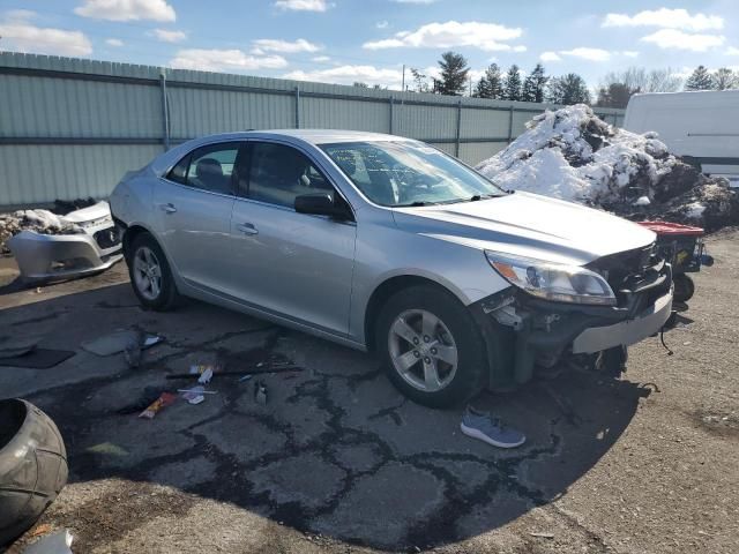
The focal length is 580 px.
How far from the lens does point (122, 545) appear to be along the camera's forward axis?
2.53m

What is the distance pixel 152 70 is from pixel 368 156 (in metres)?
8.15

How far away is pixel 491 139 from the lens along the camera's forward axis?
20.6 m

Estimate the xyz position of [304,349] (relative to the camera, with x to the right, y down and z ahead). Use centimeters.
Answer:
(-53, 59, 469)

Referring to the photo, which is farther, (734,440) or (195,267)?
(195,267)

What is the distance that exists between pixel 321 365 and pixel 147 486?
1.69 meters

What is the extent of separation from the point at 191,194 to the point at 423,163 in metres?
2.03

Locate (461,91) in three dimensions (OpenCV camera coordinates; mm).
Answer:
(8693, -17550, 54469)

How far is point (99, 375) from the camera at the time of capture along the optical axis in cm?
424

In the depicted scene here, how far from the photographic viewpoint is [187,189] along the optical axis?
5078 mm

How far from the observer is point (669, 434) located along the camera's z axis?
3469 mm

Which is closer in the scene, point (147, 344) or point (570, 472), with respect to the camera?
point (570, 472)

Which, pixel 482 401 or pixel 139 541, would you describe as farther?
pixel 482 401

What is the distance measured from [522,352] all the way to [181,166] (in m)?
3.56

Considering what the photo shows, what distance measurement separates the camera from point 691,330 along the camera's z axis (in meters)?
5.27

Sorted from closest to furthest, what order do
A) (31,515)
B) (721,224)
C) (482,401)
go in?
(31,515) → (482,401) → (721,224)

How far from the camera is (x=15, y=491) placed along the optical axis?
2412 millimetres

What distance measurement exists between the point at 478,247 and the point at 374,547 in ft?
5.66

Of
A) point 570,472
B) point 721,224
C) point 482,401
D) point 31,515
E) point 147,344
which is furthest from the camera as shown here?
point 721,224

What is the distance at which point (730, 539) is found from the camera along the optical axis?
8.50 feet

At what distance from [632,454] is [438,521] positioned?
4.25 ft

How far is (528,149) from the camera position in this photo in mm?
13242

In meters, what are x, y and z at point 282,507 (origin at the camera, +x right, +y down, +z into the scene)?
(-0.42, 1.12, 2.79)
